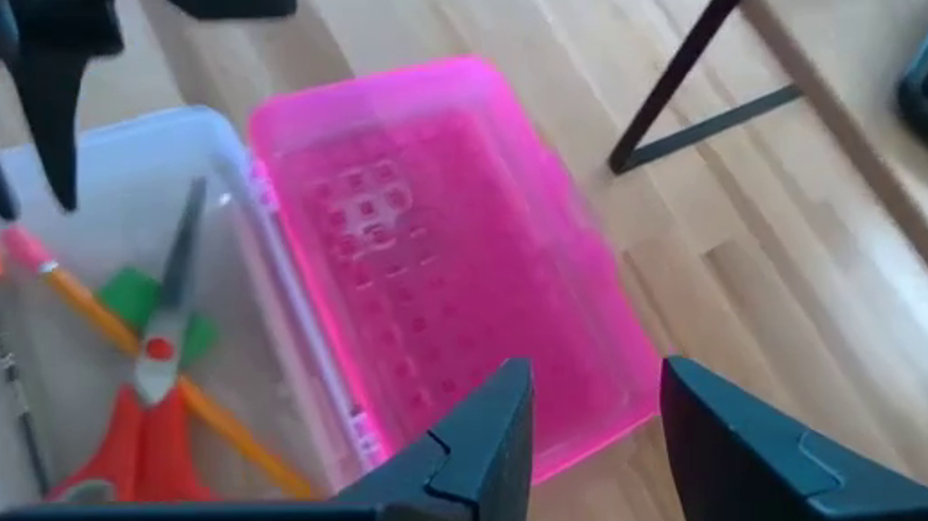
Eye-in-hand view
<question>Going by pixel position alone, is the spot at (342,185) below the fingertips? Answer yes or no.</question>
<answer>no</answer>
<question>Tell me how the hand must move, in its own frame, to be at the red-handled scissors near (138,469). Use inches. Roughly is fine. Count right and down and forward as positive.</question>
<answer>(-7, +4, +4)</answer>
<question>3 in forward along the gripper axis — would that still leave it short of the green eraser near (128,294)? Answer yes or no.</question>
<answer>yes</answer>
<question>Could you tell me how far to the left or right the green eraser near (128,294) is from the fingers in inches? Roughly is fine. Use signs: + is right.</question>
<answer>-8</answer>
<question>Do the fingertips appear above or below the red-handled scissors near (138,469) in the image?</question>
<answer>above</answer>
